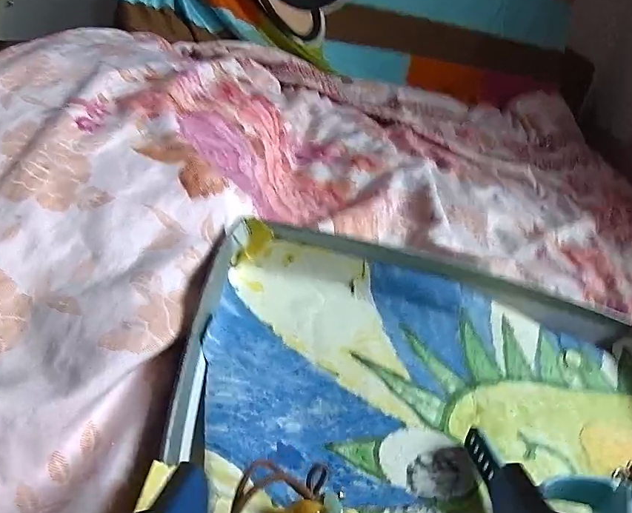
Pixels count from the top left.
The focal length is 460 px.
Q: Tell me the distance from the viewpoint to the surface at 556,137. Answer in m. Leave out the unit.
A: 1.231
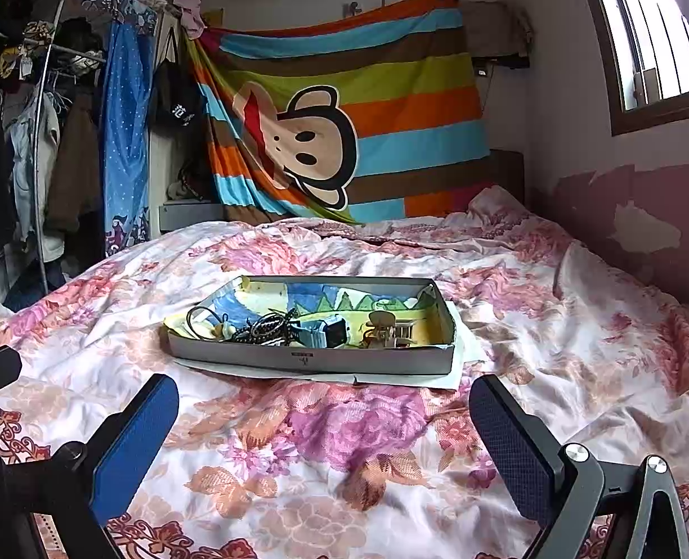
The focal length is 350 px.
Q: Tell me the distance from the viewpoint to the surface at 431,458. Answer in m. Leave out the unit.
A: 0.239
